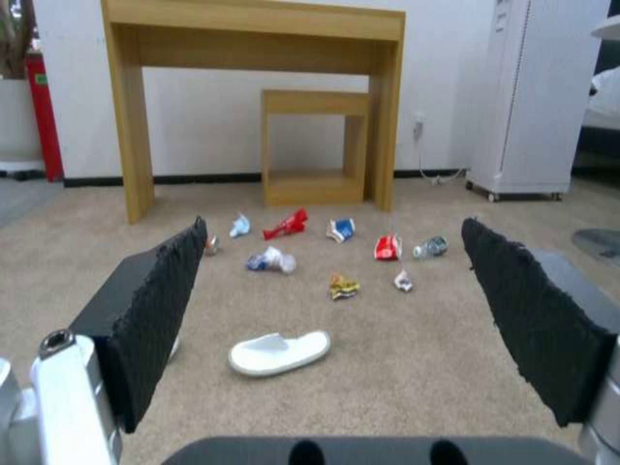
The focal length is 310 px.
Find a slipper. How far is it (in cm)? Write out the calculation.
Position in the image: (268, 356)
Opposite edges: (231, 365), (329, 338)
Span in the image = √((329 − 231)² + (365 − 338)²) = 102 px
Real span ≈ 25.4 cm
Distance = focal length × real span ÷ span in the image = 310 × 25.4 ÷ 102 = 77.2 cm
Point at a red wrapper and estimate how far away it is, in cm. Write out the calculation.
Position in the image: (291, 225)
Opposite edges: (267, 240), (307, 216)
Span in the image = √((307 − 267)² + (240 − 216)²) = 47 px
Real span ≈ 20.5 cm
Distance = focal length × real span ÷ span in the image = 310 × 20.5 ÷ 47 = 135.2 cm
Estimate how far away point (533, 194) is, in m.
2.119
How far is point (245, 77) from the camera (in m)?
2.020
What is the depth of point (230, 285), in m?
1.070
